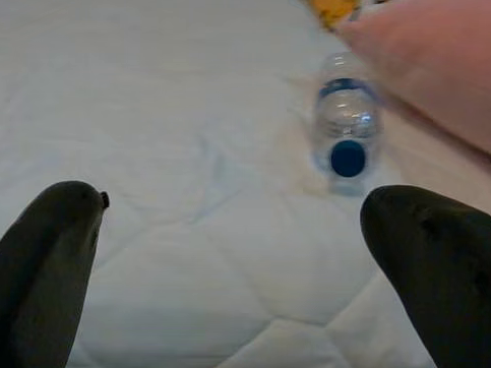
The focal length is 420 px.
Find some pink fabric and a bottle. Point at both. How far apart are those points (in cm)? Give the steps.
Pink fabric: at (447, 47), depth ≈ 38.1 cm
Bottle: at (346, 131), depth ≈ 36.1 cm
Difference across the image ≈ 12.7 cm
Depth difference = 38.1 − 36.1 = 2.0 cm
Total distance = √(difference across the image² + depth difference²) = √(12.7² + 2.0²) = 12.9 cm
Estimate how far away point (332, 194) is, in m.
0.359
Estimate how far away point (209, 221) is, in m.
0.335
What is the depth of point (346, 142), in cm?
34.1
